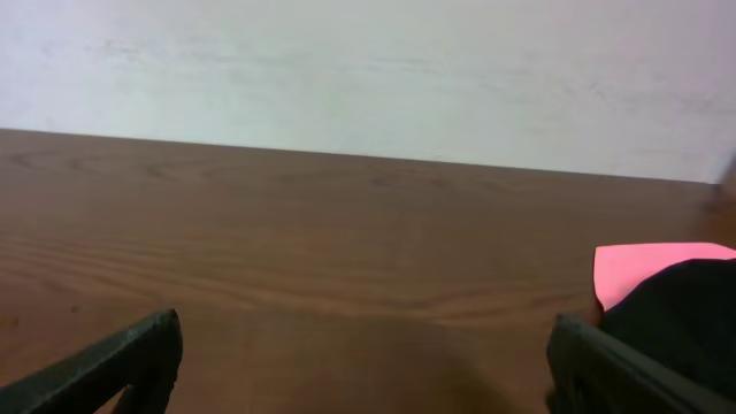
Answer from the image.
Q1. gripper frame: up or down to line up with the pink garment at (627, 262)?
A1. down

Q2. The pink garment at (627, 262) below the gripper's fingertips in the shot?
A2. no

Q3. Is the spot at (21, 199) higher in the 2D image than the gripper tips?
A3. yes

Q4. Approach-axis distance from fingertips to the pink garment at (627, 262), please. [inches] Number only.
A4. 10.7

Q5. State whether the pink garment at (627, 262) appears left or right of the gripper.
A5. right

